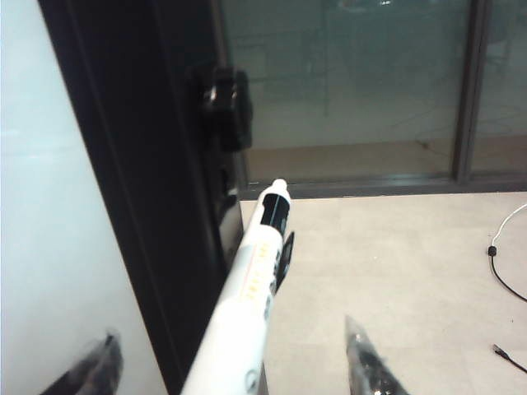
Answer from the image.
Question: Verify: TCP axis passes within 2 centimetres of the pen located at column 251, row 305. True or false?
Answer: True.

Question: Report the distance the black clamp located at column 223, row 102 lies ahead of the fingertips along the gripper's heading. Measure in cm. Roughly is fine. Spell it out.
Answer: Three centimetres.

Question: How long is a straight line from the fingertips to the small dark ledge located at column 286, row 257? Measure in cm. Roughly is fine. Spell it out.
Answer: Four centimetres.

